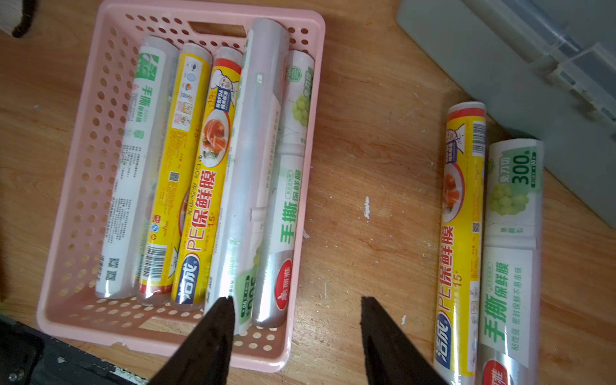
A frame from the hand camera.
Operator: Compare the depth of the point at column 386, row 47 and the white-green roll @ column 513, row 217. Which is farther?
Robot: My answer is the point at column 386, row 47.
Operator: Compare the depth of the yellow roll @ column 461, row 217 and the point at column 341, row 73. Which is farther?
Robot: My answer is the point at column 341, row 73.
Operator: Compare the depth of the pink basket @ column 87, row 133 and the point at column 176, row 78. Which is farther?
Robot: My answer is the point at column 176, row 78.
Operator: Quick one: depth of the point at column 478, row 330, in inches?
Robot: Roughly 10.1 in.
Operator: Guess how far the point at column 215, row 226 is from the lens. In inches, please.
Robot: Looks like 10.5 in.
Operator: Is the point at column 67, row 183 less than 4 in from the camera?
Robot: No.
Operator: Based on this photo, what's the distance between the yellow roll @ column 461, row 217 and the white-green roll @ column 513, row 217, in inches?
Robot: Estimated: 2.1 in.
